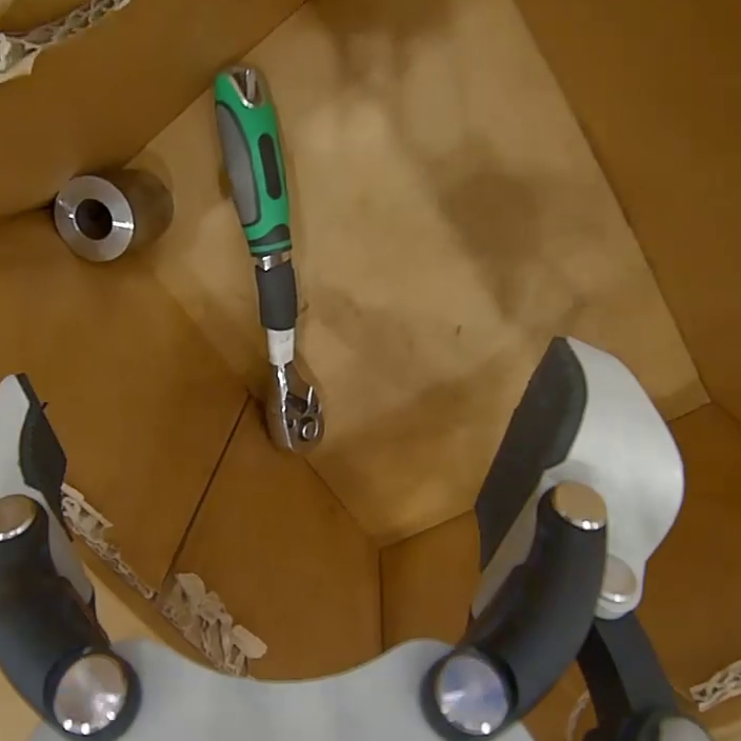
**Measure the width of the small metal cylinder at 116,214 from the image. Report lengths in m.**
Around 0.038 metres across.

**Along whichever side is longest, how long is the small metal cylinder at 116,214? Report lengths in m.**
I'd guess 0.059 metres.

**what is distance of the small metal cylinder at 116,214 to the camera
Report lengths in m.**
It's roughly 0.232 metres from the lens.

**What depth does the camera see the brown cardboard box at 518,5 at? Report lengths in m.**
Around 0.218 metres.

